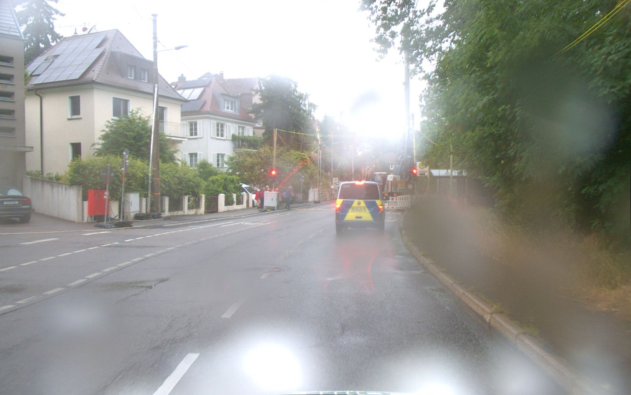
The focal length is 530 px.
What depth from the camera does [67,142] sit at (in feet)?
119

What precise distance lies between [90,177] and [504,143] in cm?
1649

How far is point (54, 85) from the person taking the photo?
3570 cm

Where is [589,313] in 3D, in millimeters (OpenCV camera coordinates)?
(3143, 1334, 6215)

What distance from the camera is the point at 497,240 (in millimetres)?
11677

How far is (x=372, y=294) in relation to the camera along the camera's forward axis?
324 inches

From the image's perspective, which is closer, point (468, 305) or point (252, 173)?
point (468, 305)

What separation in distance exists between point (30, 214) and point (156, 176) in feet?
21.7

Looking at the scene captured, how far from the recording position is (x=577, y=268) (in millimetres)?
8369

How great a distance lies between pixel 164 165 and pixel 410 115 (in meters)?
51.8

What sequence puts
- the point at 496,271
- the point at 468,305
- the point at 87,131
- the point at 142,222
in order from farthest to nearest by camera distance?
1. the point at 87,131
2. the point at 142,222
3. the point at 496,271
4. the point at 468,305

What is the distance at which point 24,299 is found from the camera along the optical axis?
7.73 metres

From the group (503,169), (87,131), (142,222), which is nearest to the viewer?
(503,169)

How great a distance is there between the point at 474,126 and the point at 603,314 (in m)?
9.46

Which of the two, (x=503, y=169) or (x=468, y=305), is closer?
(x=468, y=305)

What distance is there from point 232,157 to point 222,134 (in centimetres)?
1048

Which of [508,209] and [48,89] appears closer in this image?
[508,209]

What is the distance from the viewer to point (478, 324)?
6.33 metres

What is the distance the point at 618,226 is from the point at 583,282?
215cm

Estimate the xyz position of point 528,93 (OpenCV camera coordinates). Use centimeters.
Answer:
(340, -157, 867)

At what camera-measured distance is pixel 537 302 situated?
6.87 meters

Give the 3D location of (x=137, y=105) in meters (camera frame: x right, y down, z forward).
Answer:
(-13.31, -6.12, 38.48)

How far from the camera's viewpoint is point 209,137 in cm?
5300
